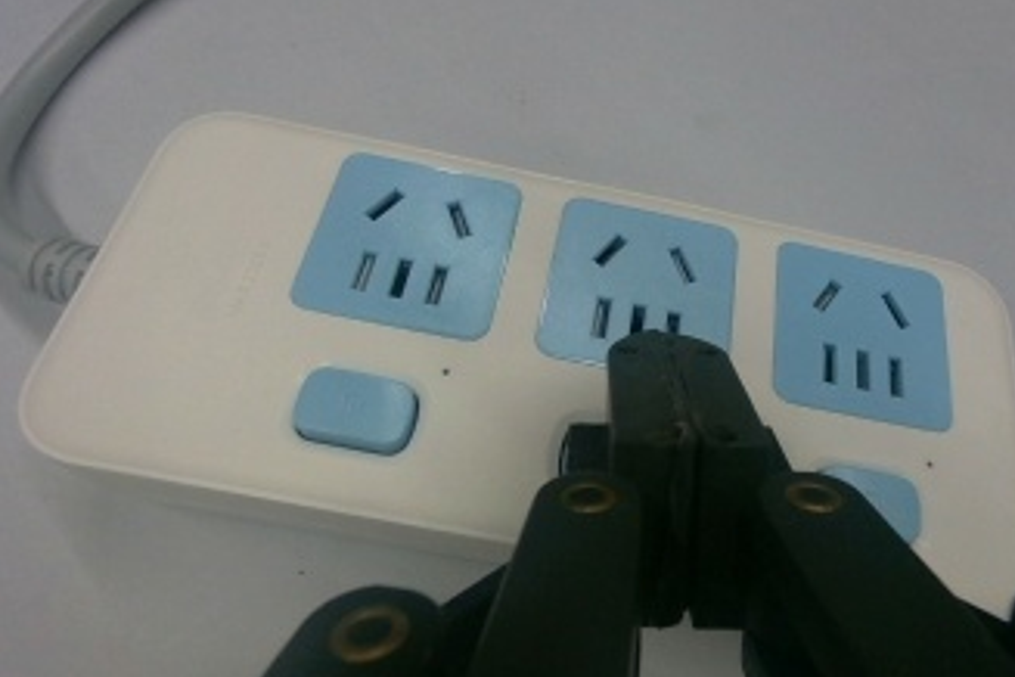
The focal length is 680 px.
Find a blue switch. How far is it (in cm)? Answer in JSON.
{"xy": [358, 408], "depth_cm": 10.5}
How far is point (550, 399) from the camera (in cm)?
11.2
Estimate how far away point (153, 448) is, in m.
0.101
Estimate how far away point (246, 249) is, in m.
0.116
